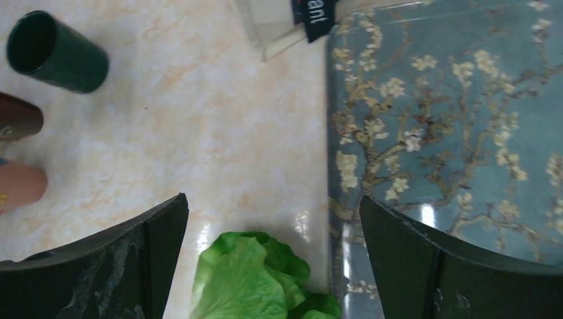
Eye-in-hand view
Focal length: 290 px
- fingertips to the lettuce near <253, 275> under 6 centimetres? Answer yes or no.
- No
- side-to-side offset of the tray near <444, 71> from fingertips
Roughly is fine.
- Right 18 centimetres
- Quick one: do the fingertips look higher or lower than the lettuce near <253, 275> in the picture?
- Higher
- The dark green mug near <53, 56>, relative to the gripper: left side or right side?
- Left
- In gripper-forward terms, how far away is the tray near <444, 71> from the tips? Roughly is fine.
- ~20 centimetres
